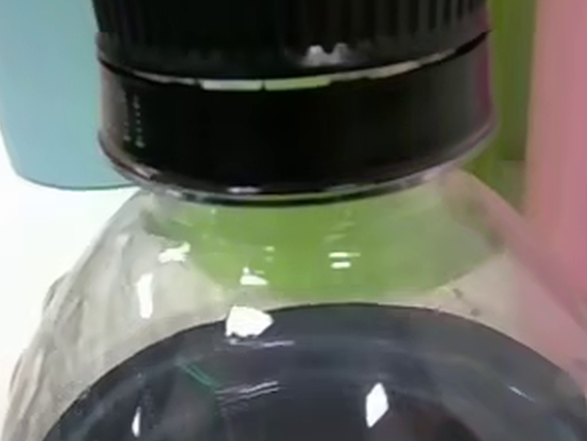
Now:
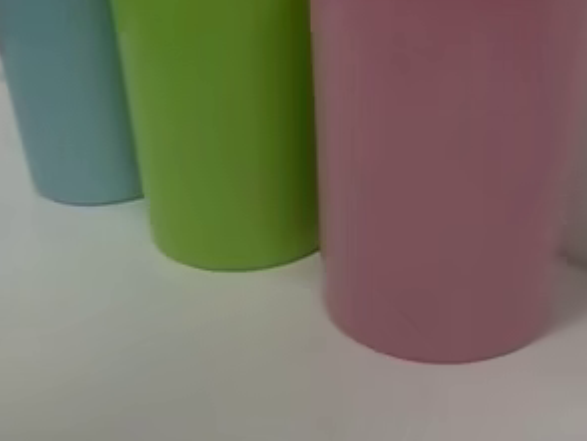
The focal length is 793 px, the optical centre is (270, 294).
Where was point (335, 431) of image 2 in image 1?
out of view
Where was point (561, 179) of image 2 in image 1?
out of view
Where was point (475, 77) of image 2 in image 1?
out of view
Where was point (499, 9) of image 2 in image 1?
out of view
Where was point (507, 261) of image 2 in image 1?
out of view
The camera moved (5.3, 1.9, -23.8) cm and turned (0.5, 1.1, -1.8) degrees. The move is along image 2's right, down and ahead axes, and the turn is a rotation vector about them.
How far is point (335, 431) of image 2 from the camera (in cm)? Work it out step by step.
Same point in image 1: out of view, so can't triangulate
Depth ≈ 43.1 cm
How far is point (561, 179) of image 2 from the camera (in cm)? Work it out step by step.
Same point in image 1: out of view, so can't triangulate
Depth ≈ 43.6 cm
